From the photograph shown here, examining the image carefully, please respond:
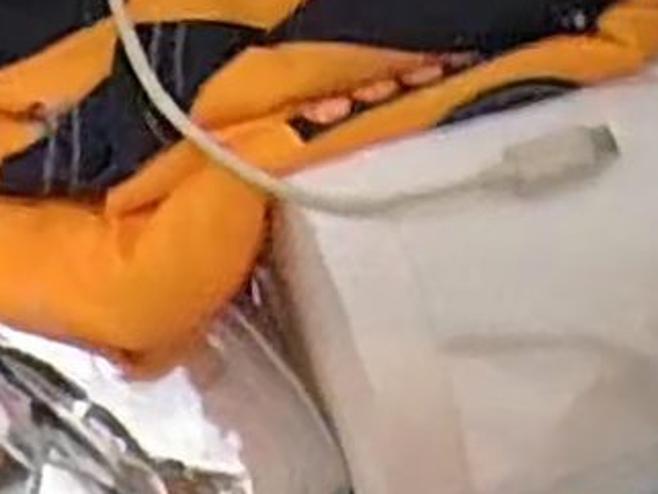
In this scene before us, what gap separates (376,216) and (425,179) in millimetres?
15

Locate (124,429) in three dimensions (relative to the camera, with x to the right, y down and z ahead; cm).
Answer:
(-5.0, 4.4, 34.8)

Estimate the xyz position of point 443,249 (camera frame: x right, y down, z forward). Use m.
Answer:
(0.026, 0.000, 0.321)

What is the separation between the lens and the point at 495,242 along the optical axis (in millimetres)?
321

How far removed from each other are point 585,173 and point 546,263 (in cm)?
2.6

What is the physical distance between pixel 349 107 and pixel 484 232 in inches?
1.98

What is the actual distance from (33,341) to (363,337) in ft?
0.295

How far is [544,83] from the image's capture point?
0.348 metres

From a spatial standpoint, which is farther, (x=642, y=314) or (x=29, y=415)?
(x=29, y=415)

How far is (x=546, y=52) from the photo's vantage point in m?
0.349

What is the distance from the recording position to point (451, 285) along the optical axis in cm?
31.9

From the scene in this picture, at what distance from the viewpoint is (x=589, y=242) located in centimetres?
32.3

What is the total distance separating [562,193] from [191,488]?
11.4cm

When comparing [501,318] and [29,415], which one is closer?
[501,318]

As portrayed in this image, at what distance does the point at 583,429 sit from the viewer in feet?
1.097

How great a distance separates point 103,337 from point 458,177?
0.097 metres

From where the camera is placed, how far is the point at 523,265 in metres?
0.320

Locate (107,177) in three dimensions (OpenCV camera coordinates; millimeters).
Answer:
(-57, -18, 367)

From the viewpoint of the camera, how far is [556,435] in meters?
0.331

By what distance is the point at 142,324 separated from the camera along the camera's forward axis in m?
0.348

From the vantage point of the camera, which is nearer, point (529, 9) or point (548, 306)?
point (548, 306)
